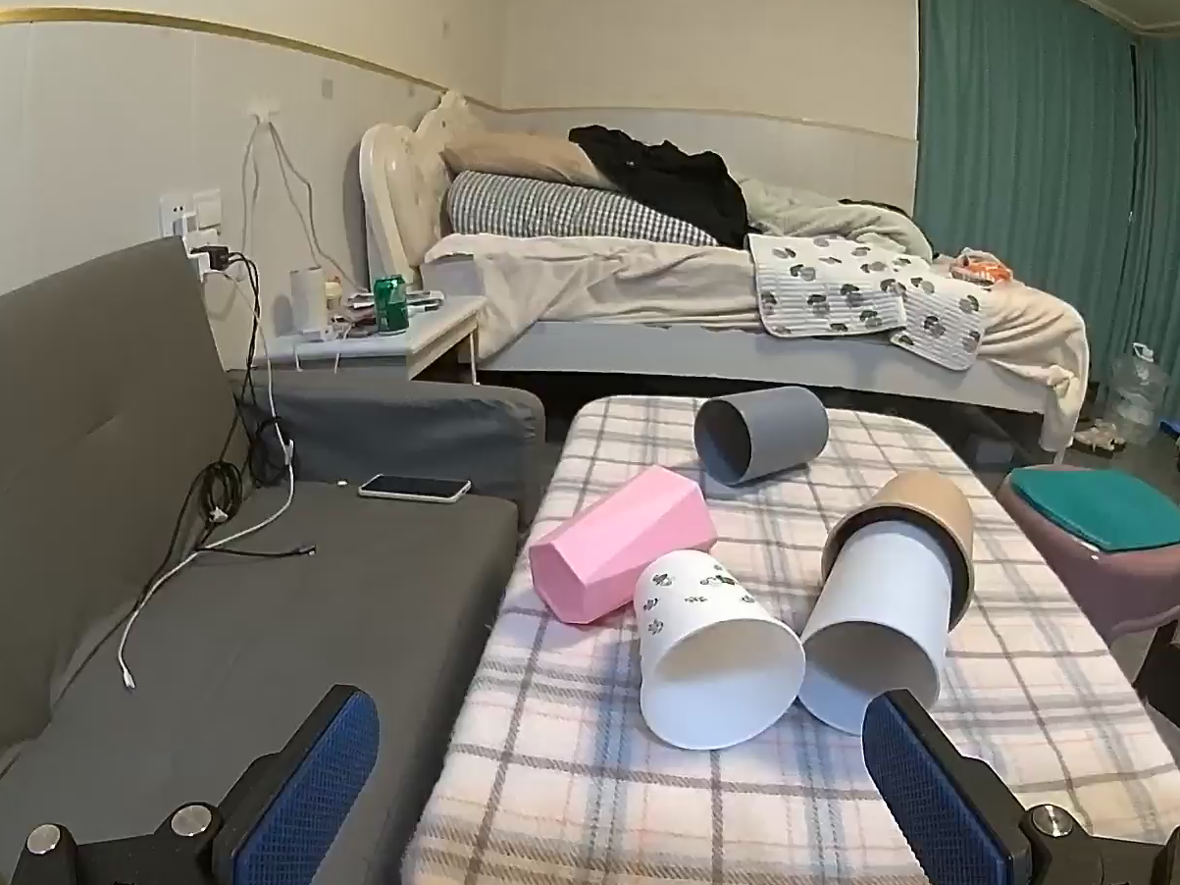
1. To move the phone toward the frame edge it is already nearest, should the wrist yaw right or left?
Right.
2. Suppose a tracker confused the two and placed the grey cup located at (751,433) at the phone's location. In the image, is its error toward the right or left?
Left.
